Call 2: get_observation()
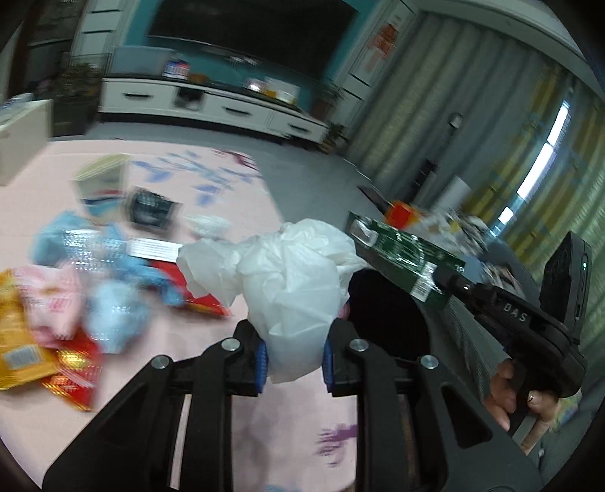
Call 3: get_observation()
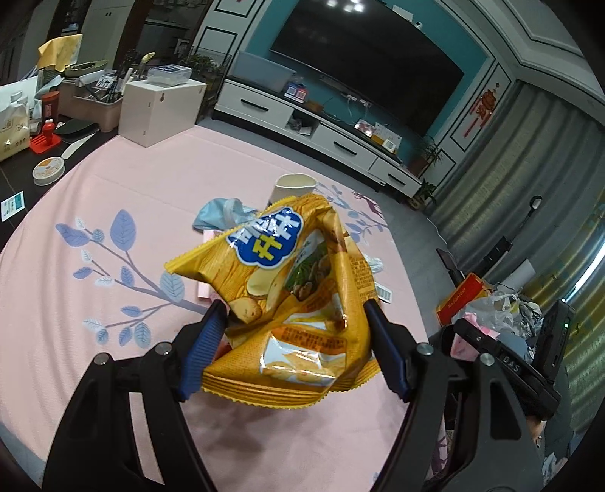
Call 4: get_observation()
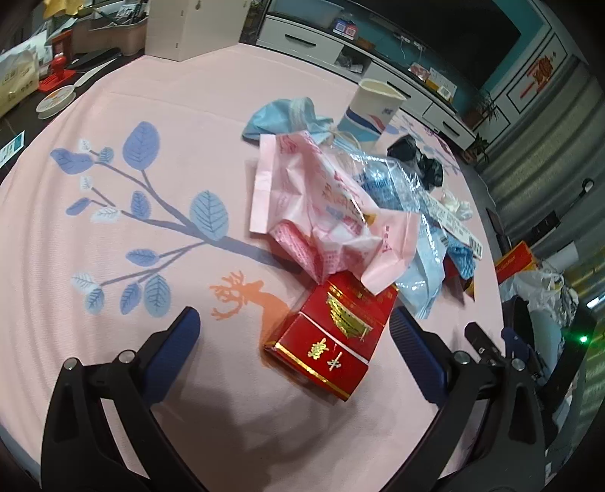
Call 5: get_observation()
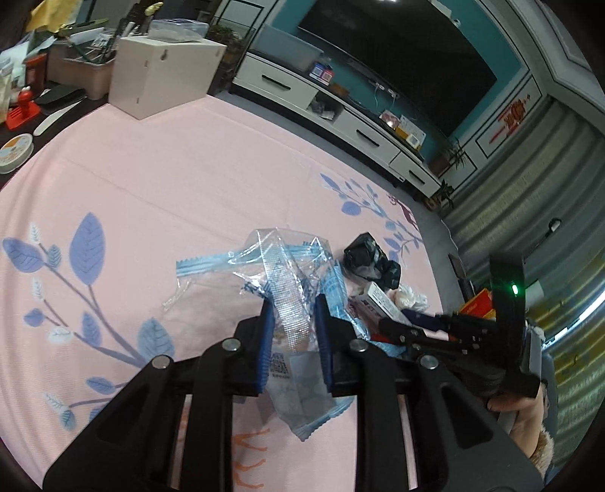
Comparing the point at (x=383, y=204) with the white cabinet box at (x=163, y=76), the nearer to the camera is the white cabinet box at (x=163, y=76).
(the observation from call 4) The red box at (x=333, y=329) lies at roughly 0.128 m from the camera.
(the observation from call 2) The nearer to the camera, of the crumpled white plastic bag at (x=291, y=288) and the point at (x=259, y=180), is the crumpled white plastic bag at (x=291, y=288).
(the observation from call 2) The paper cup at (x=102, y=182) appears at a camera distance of 0.219 m.
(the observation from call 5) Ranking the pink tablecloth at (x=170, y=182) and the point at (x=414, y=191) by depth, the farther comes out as the point at (x=414, y=191).
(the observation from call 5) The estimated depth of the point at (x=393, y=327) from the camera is 0.204 m.
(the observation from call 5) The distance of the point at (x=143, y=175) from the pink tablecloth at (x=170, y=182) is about 0.035 m.
